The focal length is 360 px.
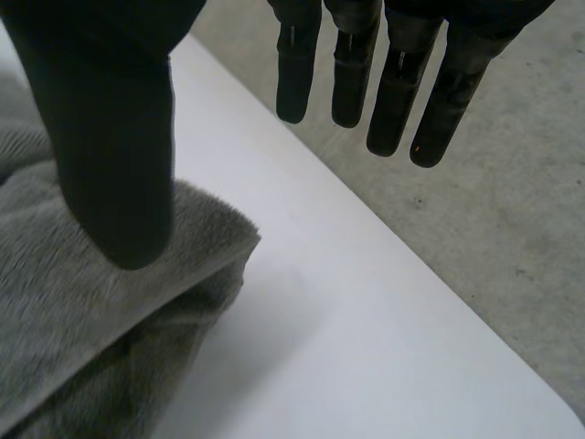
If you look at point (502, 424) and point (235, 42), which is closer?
point (502, 424)

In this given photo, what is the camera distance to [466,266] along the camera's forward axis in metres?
0.647

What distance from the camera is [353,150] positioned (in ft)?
2.356

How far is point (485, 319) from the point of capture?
646 millimetres

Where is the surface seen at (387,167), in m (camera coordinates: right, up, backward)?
(0.187, 0.093, -0.690)

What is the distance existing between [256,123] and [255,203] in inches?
10.60

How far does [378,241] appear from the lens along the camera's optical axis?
24.81 inches

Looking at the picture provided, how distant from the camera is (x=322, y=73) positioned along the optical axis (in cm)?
72.2

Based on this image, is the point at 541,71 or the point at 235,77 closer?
the point at 541,71

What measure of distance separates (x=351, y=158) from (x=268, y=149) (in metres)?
0.182

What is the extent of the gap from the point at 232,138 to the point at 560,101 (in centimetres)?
50.4

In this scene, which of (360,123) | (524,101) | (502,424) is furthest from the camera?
(360,123)

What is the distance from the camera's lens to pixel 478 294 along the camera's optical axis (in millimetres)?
645

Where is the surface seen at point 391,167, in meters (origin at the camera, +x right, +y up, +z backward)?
(0.195, 0.093, -0.685)

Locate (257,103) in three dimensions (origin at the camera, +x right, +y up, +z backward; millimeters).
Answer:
(-70, 246, -786)

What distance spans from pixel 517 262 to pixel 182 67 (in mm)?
702

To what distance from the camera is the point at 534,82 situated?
546mm

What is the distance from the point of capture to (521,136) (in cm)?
56.8

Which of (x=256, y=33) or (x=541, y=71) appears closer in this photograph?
(x=541, y=71)

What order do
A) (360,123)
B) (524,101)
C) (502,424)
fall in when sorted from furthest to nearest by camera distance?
(360,123), (524,101), (502,424)

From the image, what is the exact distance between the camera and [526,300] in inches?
23.85

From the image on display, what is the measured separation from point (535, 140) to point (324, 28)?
0.428 m

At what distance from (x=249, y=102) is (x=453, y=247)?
0.496 metres
